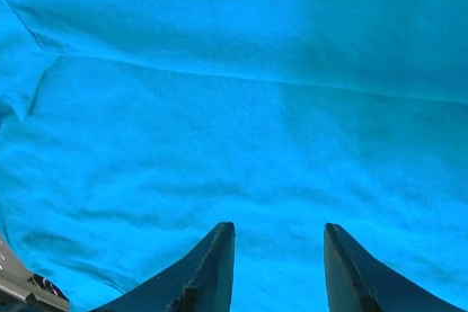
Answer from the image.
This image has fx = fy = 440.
How far off is the cloth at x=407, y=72 from the hand's fingertips?
approx. 68 mm

